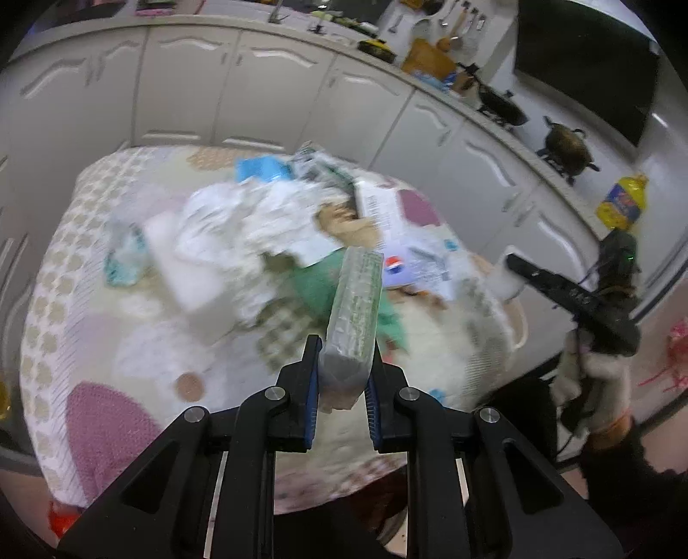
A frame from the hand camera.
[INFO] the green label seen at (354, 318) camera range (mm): 101
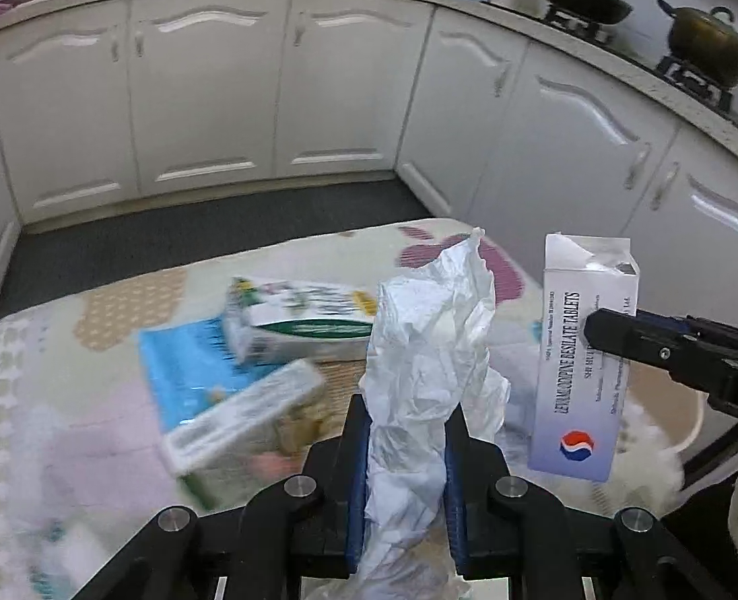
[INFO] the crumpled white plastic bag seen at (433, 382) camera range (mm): 104
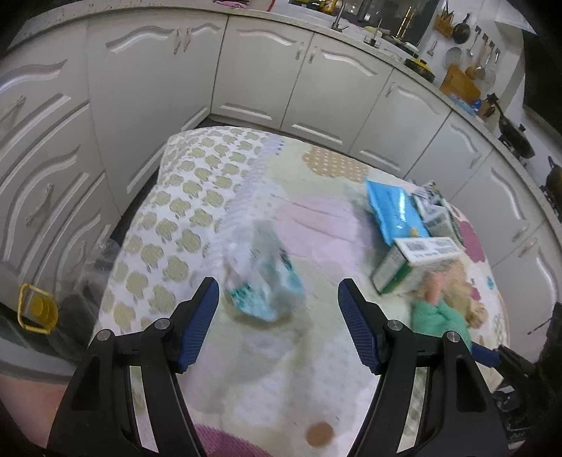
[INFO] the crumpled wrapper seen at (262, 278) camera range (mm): 143
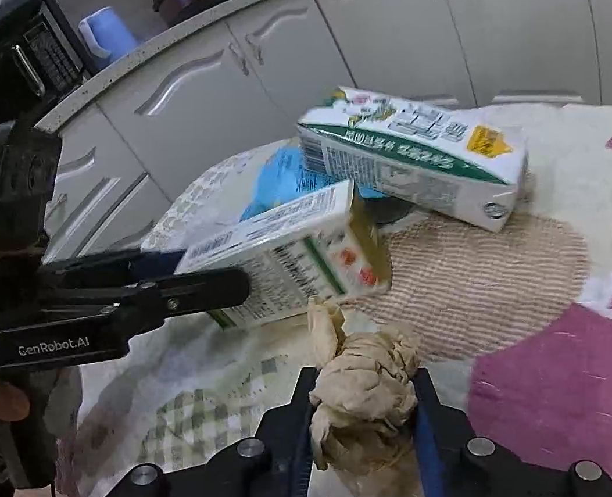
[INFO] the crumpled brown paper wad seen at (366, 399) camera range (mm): 89
